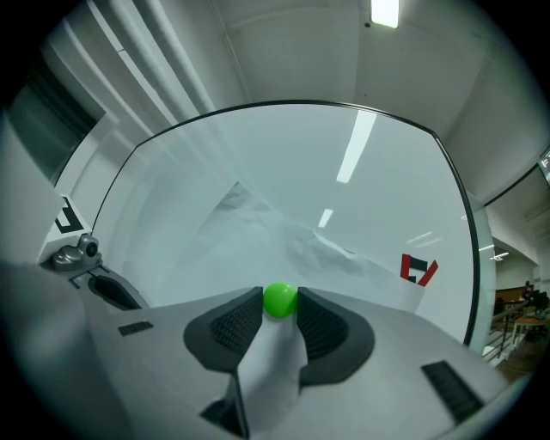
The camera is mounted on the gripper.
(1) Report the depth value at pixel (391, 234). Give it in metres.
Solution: 0.11 m
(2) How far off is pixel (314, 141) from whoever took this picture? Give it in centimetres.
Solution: 17 cm
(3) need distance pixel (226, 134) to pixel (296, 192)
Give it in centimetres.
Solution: 20 cm
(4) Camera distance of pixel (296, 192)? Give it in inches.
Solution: 6 in
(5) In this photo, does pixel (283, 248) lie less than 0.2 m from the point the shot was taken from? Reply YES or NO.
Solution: YES
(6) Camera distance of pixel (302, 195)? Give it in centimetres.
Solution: 14 cm
